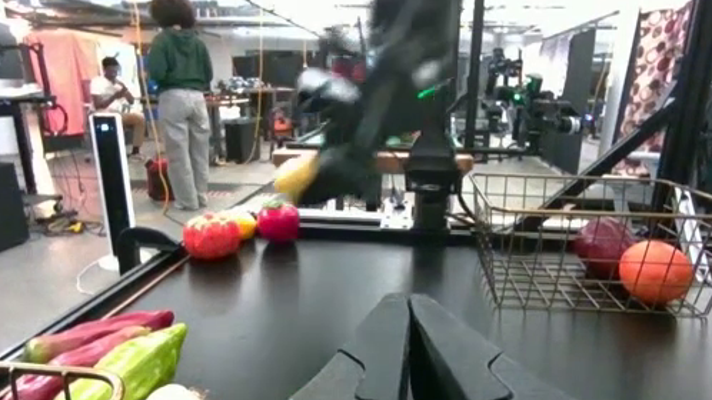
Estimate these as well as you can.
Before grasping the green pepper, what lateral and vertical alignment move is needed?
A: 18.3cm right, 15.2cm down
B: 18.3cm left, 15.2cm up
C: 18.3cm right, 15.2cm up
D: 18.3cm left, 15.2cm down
D: 18.3cm left, 15.2cm down
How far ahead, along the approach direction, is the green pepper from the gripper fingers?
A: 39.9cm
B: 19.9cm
B: 19.9cm
